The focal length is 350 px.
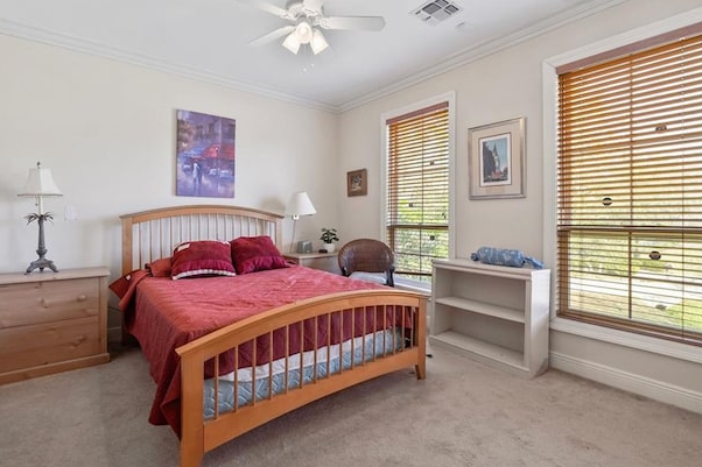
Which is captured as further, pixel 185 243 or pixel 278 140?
pixel 278 140

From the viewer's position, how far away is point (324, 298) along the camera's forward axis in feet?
6.52

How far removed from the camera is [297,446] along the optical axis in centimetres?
181

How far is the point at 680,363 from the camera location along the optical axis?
7.22 ft

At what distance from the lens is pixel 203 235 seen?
3.83 meters

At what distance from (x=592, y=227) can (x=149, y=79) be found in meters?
4.21

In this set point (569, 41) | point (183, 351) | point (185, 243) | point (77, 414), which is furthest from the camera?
point (185, 243)

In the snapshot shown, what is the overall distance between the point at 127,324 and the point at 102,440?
4.24 feet

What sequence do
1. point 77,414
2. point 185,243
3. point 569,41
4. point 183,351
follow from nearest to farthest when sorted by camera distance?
point 183,351
point 77,414
point 569,41
point 185,243

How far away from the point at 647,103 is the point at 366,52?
7.39ft

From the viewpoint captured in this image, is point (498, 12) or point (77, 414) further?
point (498, 12)

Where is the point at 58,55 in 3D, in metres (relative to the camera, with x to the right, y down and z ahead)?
(-2.58, -1.58, 3.06)

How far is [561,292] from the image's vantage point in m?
2.77

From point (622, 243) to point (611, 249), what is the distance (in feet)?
0.25

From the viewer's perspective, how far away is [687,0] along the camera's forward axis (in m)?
2.14

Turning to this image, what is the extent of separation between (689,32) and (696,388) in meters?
2.20

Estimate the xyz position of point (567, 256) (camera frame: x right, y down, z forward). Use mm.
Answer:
(1700, 182, 2738)

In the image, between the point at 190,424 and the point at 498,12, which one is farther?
the point at 498,12

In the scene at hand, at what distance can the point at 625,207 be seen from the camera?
244 cm

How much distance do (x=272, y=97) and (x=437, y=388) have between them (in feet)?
12.2

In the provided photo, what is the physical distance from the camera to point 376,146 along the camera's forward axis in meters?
4.38

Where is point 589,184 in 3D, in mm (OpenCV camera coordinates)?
(1796, -369, 2614)

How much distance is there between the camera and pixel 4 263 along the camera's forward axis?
2879mm
